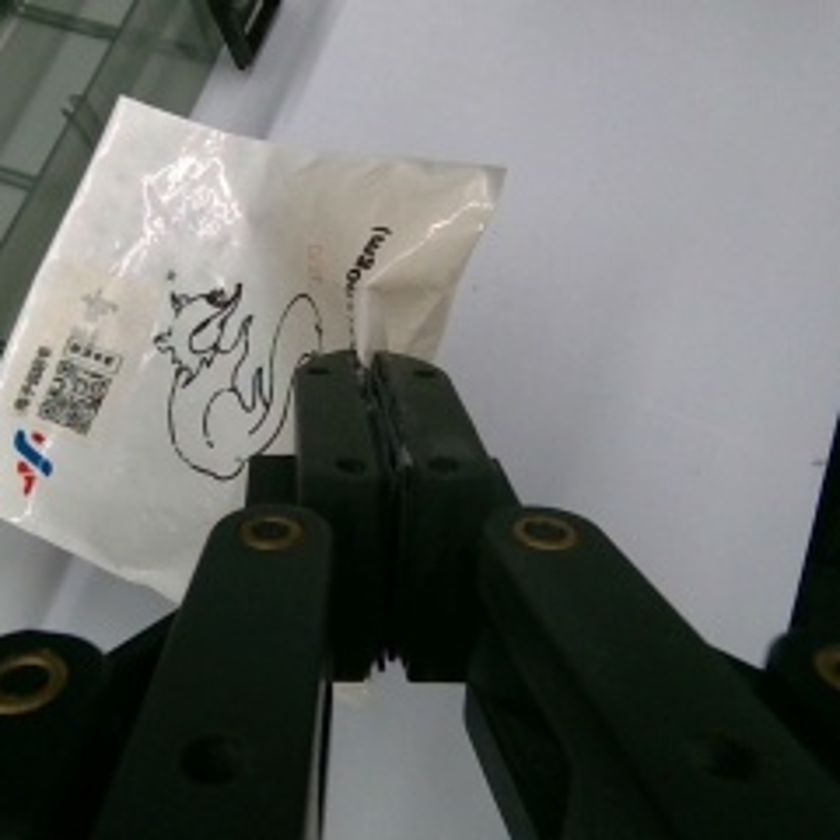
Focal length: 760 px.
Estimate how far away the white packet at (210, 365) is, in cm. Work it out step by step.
Physical span ≈ 6.7 cm
Endpoints: (118, 571), (305, 156)
Span in pixels = √((305 − 118)² + (571 − 156)²) = 455 px
Distance from the camera = focal length × physical span / span in pixels = 760 × 6.7 / 455 = 11.2 cm
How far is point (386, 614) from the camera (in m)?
0.08
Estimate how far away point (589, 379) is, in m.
0.16
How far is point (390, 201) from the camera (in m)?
0.10
